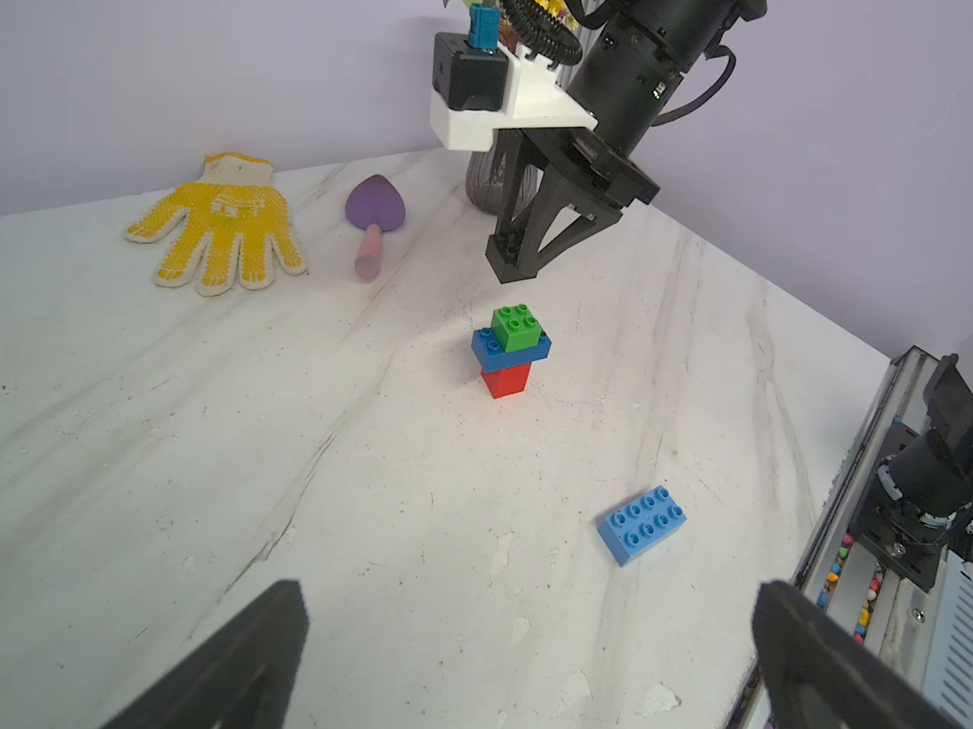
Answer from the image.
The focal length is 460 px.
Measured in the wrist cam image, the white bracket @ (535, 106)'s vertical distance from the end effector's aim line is 8.5 centimetres up.
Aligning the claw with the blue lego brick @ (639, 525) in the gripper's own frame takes 7.8 centimetres right and 18.5 centimetres down.
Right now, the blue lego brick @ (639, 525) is 27.9 centimetres from the gripper tips.
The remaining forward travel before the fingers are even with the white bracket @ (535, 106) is 22.5 centimetres.
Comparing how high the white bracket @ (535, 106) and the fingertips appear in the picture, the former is higher.
